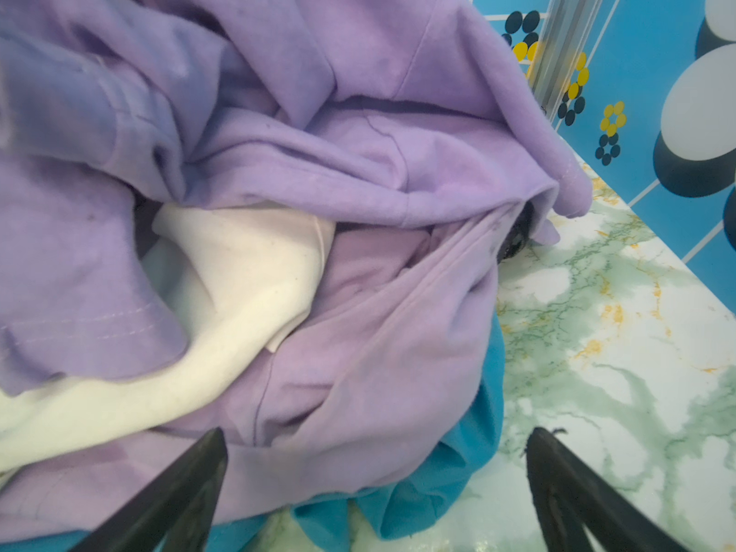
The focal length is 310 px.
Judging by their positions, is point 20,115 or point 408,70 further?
point 408,70

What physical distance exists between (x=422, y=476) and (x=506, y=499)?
0.153 ft

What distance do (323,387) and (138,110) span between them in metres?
0.091

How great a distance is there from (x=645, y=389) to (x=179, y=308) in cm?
22.8

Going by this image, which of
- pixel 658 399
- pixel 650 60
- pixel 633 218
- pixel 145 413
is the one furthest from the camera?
pixel 650 60

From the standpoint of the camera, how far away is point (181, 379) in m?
0.105

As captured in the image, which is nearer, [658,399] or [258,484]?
[258,484]

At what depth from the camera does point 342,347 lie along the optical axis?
10.6 centimetres

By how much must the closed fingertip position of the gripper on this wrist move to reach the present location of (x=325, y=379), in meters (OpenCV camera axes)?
(-0.015, -0.016, 0.009)

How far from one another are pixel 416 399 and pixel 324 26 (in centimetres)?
12.2

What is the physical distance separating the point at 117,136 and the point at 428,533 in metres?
0.172

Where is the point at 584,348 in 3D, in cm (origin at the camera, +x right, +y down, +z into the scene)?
(12.6, 3.9, 17.7)

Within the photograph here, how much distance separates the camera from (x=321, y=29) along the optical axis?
10.4 centimetres

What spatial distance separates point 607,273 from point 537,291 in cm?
5.4

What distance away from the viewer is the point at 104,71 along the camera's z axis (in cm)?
7.6

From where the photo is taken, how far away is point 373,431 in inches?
3.99

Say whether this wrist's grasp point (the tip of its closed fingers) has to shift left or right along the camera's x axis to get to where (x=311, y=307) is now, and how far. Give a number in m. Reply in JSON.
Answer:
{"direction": "left", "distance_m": 0.023}

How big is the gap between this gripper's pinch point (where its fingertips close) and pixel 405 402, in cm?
1.6

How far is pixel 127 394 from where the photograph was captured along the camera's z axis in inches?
4.18

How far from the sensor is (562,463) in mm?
78

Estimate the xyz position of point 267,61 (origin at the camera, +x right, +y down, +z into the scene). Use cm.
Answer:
(-3.2, -6.5, 9.8)

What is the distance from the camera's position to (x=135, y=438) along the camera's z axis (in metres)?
0.110

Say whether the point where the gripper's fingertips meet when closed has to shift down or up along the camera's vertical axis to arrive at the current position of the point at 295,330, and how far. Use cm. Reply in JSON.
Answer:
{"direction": "up", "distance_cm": 2.9}

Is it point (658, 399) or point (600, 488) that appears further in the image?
point (658, 399)

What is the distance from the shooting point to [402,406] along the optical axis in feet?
0.336

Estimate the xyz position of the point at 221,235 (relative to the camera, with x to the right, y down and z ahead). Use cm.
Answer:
(-5.4, -1.4, 11.5)

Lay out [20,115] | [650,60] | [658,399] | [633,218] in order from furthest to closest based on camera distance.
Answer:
[650,60], [633,218], [658,399], [20,115]
